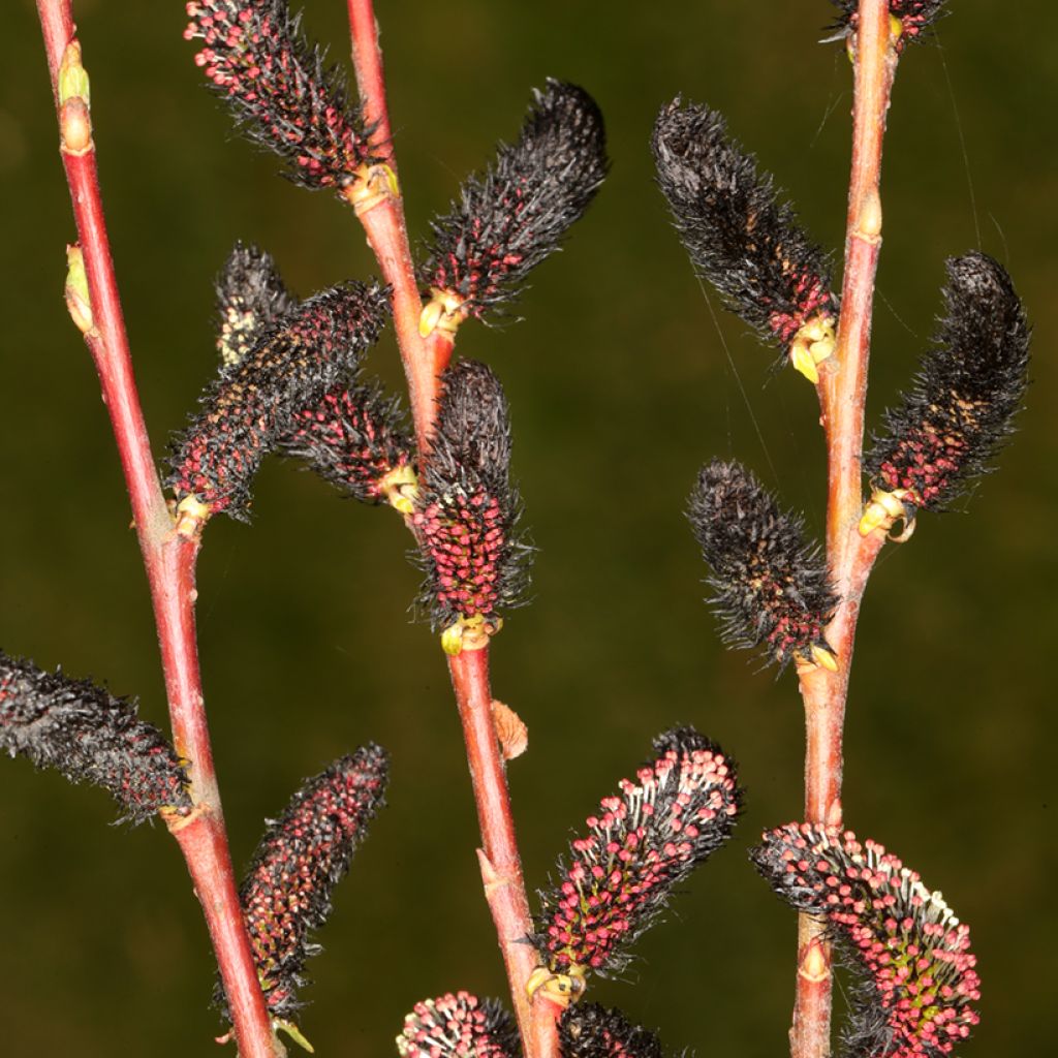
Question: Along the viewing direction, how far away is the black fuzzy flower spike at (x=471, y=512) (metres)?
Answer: roughly 0.244 metres

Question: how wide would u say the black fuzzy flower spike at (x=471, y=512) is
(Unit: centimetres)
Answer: roughly 1.0 centimetres

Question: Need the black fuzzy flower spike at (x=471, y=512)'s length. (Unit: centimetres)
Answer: roughly 2.8 centimetres

